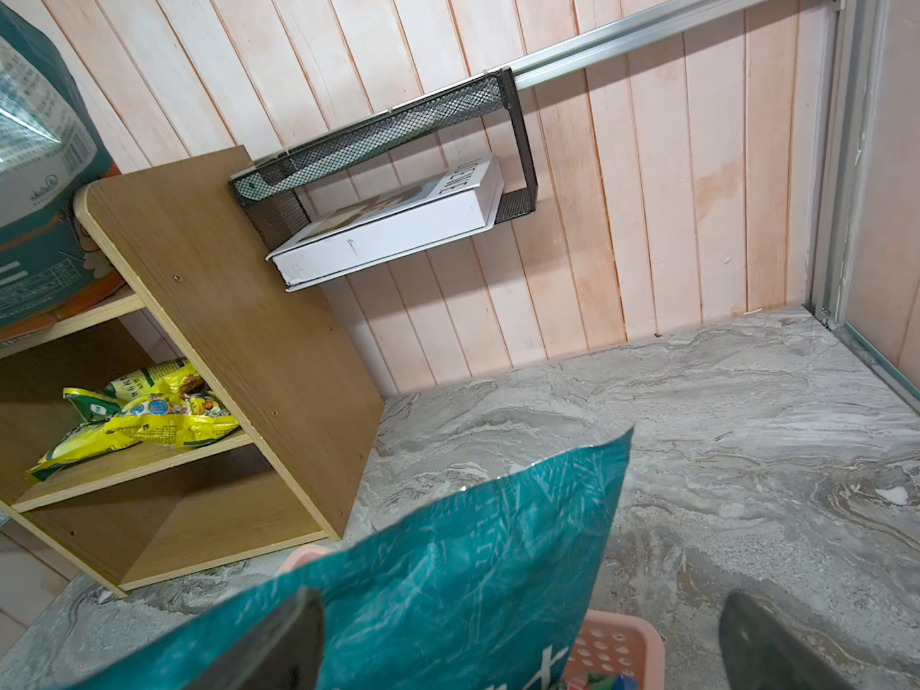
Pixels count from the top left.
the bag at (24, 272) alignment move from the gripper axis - left by 0.373 meters; up by 0.010 meters
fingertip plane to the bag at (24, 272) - 0.248 meters
